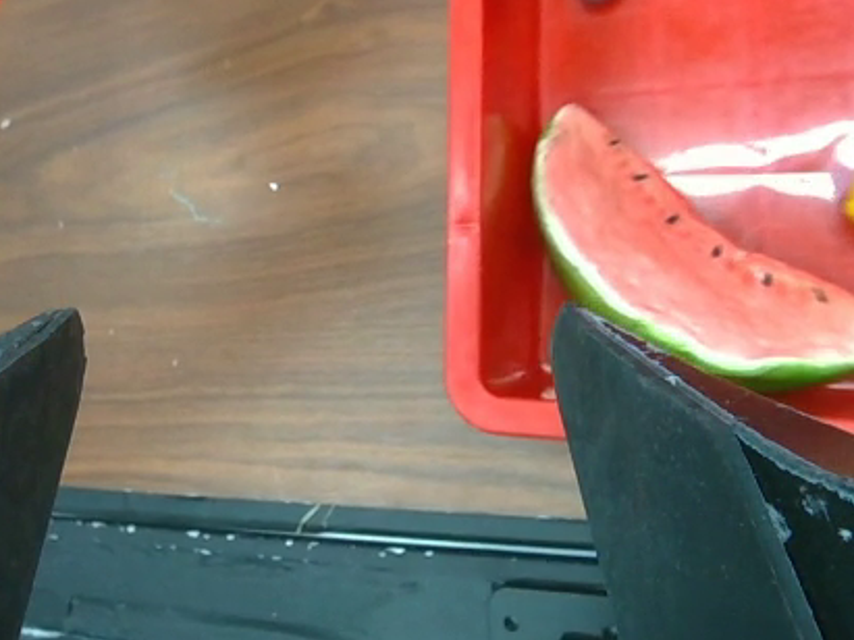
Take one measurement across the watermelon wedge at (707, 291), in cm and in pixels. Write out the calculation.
True size: about 12.8 cm
Endpoints: (535, 173), (831, 377)
Apparent size = sqrt((831 - 535)^2 + (377 - 173)^2) = 359 px
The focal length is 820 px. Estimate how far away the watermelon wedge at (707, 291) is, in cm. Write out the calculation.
Depth = focal length * true size / apparent size = 820 * 12.8 / 359 = 29.2 cm
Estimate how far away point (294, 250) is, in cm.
42.3
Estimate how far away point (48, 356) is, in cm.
13.0
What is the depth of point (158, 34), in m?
0.484
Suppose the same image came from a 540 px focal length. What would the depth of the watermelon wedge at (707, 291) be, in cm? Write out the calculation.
Depth = focal length * true size / apparent size = 540 * 12.8 / 359 = 19.3 cm
